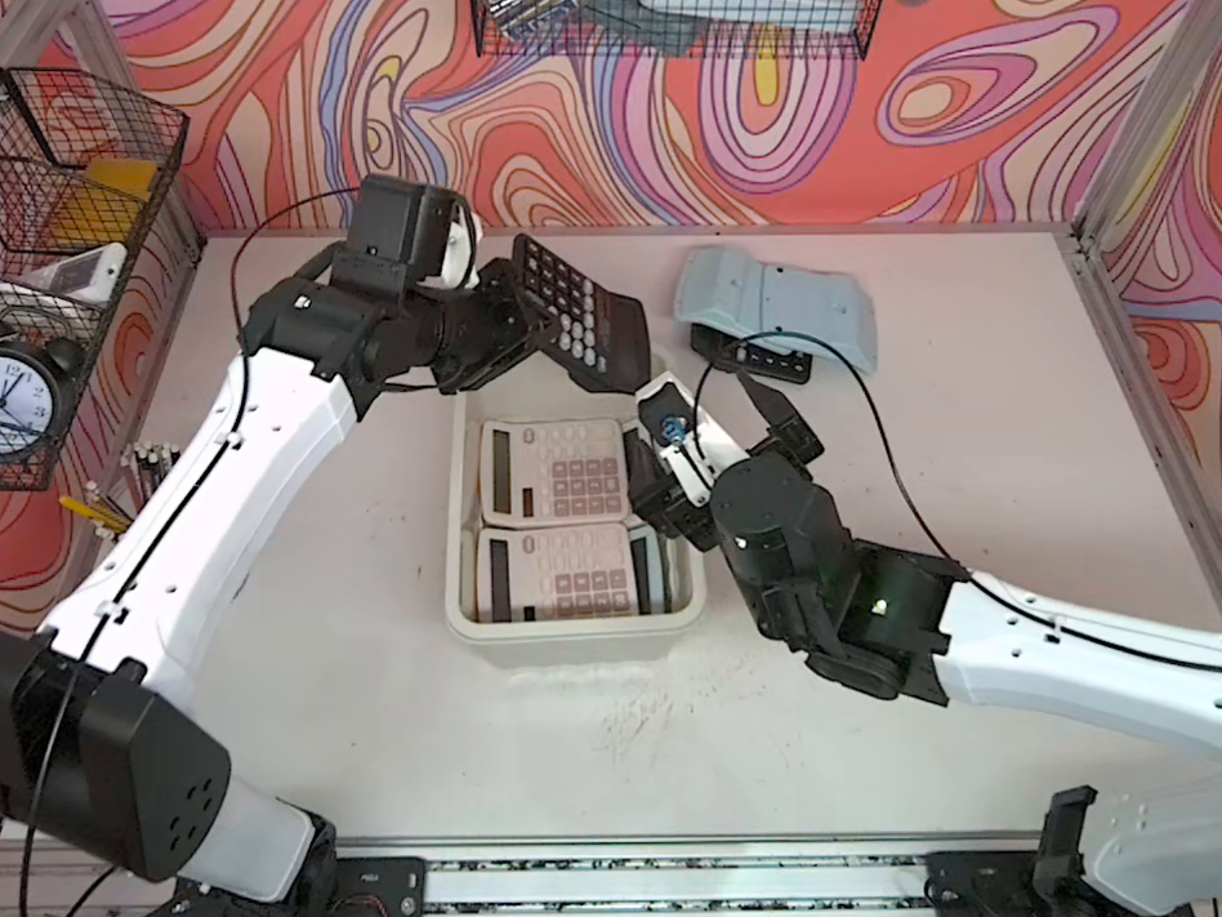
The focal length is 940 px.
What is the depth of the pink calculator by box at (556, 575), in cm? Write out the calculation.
Physical span ≈ 9.4 cm
Endpoints: (556, 524), (556, 626)
Span in the image = 626 − 524 = 102 px
Depth = focal length × physical span ÷ span in the image = 940 × 9.4 ÷ 102 = 86.6 cm
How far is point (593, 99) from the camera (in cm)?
112.2
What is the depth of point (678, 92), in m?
1.111
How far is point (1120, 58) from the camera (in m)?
1.085
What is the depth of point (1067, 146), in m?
1.175
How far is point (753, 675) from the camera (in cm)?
87.1
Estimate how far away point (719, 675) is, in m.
0.871
